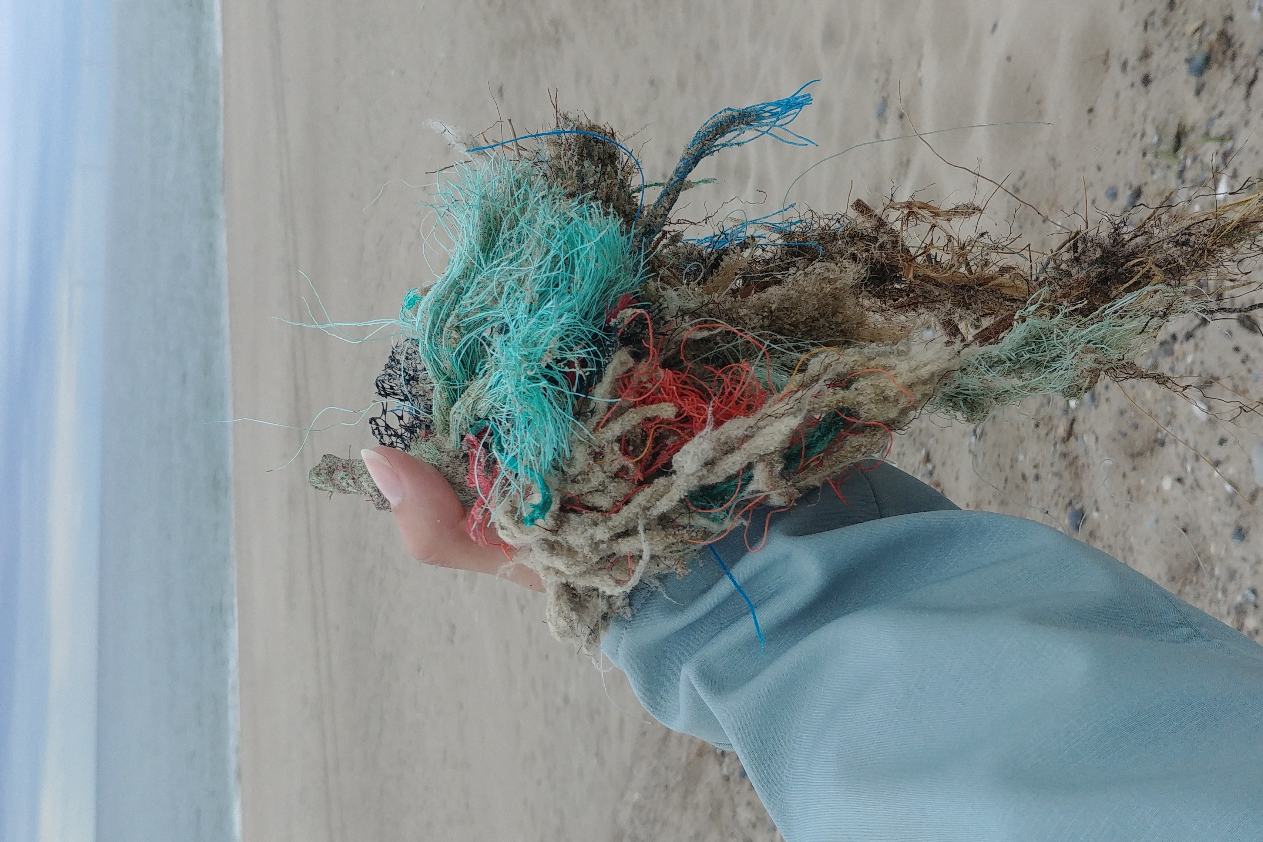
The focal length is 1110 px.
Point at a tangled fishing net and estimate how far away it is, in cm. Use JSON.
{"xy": [734, 343], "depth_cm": 35.5}
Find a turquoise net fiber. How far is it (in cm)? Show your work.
Location: (520, 317)
Edges: (526, 163), (526, 520)
Apparent size = 520 - 163 = 357 px
True size ~ 10.9 cm
Depth = focal length * true size / apparent size = 1110 * 10.9 / 357 = 33.9 cm
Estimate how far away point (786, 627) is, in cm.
33.2
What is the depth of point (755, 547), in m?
0.339
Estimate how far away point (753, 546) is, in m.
0.340
